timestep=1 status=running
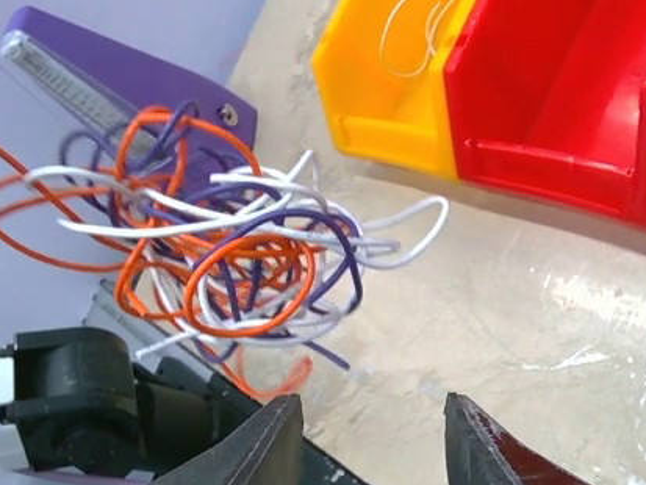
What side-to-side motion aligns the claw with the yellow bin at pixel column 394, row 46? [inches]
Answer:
right 0.6
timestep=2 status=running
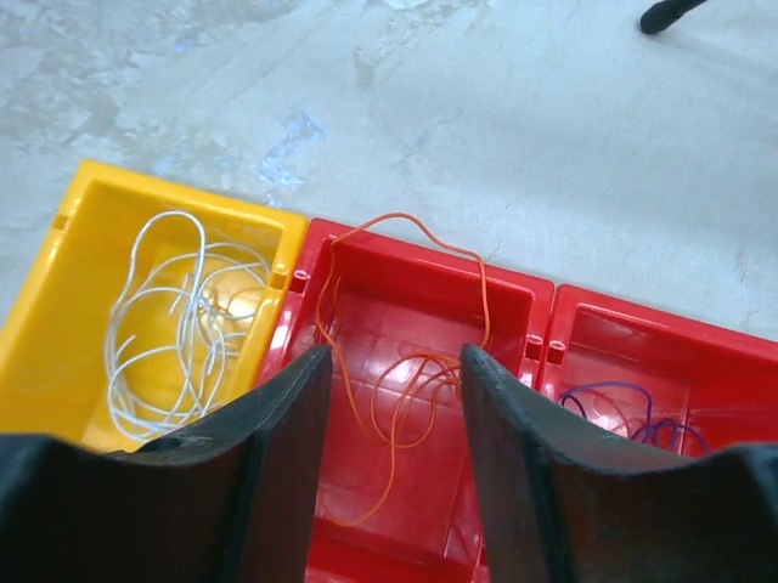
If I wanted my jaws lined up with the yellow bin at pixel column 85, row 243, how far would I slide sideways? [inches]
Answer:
left 6.1
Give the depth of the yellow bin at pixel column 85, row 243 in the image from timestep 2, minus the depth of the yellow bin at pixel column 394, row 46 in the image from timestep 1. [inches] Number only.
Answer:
-7.4
